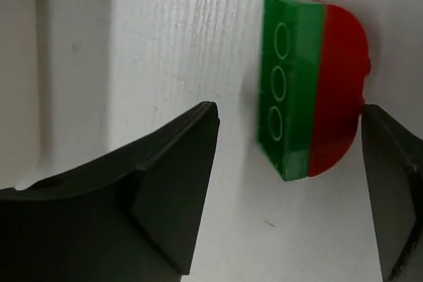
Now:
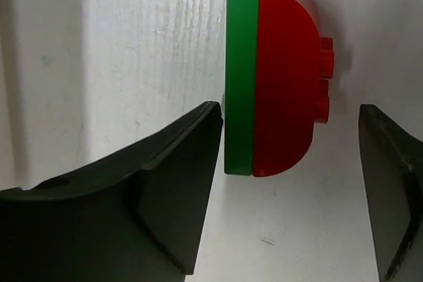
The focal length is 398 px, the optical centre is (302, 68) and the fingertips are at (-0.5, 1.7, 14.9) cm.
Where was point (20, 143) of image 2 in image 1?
[47, 124]
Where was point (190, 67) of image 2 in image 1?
[205, 57]
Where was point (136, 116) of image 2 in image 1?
[155, 102]
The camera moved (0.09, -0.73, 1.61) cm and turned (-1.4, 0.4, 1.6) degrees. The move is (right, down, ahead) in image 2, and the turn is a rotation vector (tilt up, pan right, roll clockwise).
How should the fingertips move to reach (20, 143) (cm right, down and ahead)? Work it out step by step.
Same point in image 1: (47, 124)
Lens distortion: small
Without the rotation = (47, 124) rotated by (1.4, -0.4, -1.6) degrees = (45, 121)
Parallax in x = 45 - 20 = 25 px
Pixels from centre = 45 - 302 = -257 px
Depth = (focal length * move right - pixels from centre * move ahead) / parallax = (398 * 0.09 - (-257) * 1.61) / 25 = (35.82 - (-413.77)) / 25 = 449.59 / 25 = 18.0 cm
Right of the camera = (x - centre x) * depth / focal length = (20 - 302) * 18.0 / 398 = -12.8 cm
Down from the camera = (y - centre y) * depth / focal length = (143 - 68) * 18.0 / 398 = 3.4 cm
From the fingertips = (right, down, depth) - fingertips = (-12.8, 3.4, 18.0) - (-0.5, 1.7, 14.9) = (-12.3, 1.7, 3.1) cm
Would closing now pinch that exact spot? no
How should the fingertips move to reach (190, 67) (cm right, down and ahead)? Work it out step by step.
Same point in image 1: (205, 57)
Lens distortion: small
Without the rotation = (205, 57) rotated by (1.4, -0.4, -1.6) degrees = (202, 50)
Parallax in y = 50 - 67 = -17 px
Pixels from centre = 50 - 68 = -18 px
Depth = (focal length * move down - pixels from centre * move ahead) / parallax = (398 * (-0.73) - (-18) * 1.61) / (-17) = (-290.54 - (-28.98)) / (-17) = -261.56 / (-17) = 15.4 cm
Right of the camera = (x - centre x) * depth / focal length = (190 - 302) * 15.4 / 398 = -4.3 cm
Down from the camera = (y - centre y) * depth / focal length = (67 - 68) * 15.4 / 398 = 0.0 cm
From the fingertips = (right, down, depth) - fingertips = (-4.3, 0.0, 15.4) - (-0.5, 1.7, 14.9) = (-3.8, -1.7, 0.5) cm
Would closing now pinch that exact spot? no
